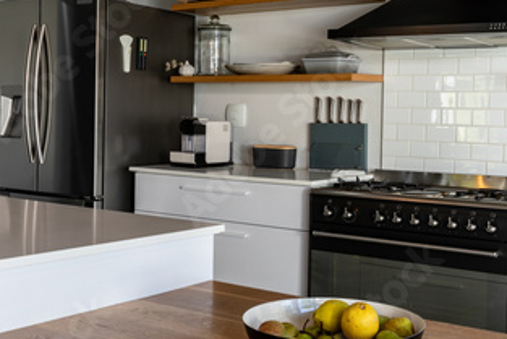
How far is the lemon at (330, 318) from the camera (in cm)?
133.1
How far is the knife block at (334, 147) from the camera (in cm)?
446.1
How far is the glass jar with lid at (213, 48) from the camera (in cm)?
490.6
